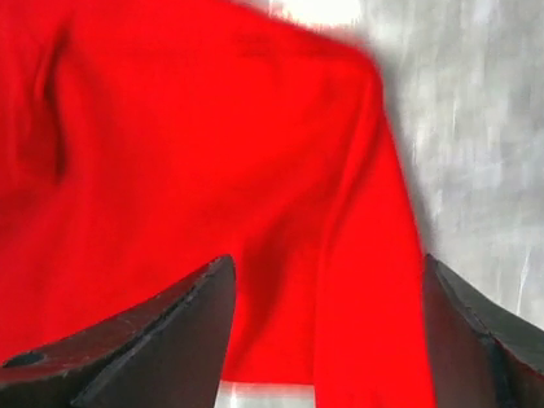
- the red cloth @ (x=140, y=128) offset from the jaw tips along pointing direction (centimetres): 11.3
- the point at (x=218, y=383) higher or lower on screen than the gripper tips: lower
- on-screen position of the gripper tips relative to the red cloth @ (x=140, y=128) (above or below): below
